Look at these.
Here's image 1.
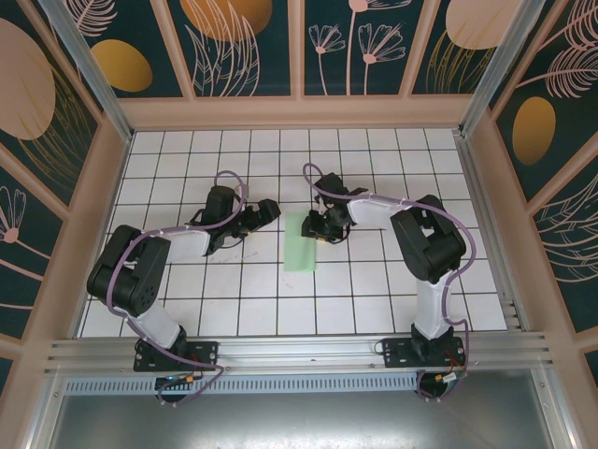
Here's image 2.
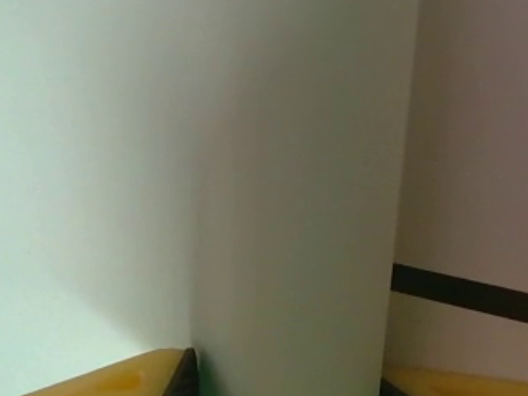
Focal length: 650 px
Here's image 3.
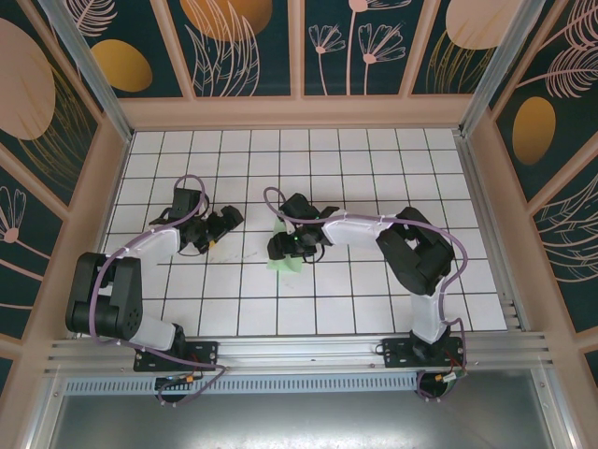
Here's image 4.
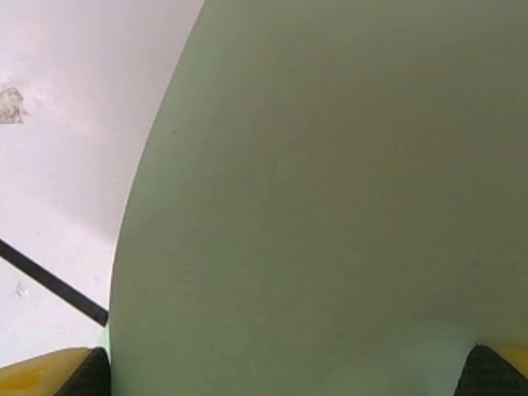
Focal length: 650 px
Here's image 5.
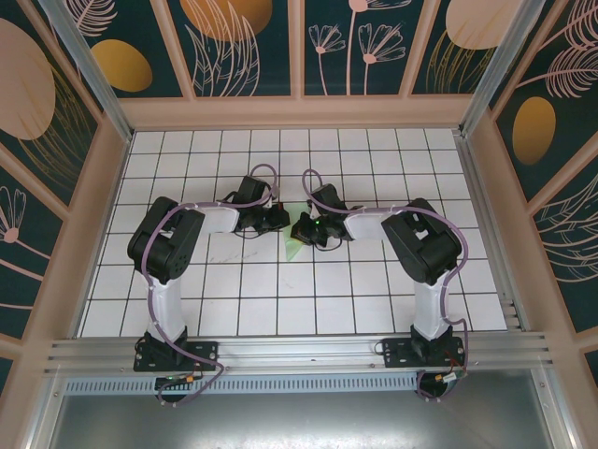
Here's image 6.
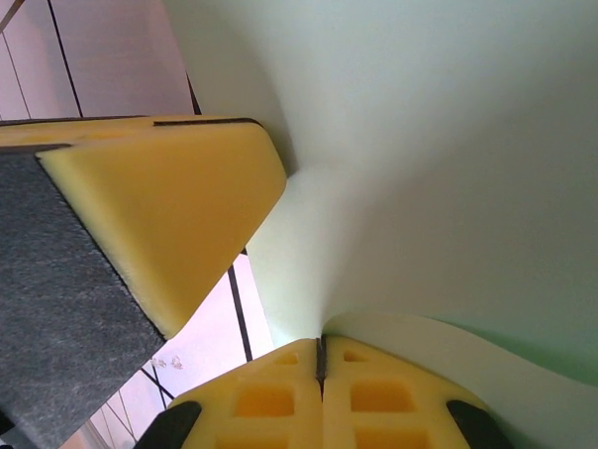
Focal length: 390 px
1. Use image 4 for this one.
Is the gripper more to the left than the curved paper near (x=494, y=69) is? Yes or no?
Yes.
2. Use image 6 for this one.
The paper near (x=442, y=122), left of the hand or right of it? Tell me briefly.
Right, as far as I can tell.
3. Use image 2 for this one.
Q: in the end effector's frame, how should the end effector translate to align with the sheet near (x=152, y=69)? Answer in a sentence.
Move 0.7 inches left and 1.8 inches up to align with the sheet near (x=152, y=69).
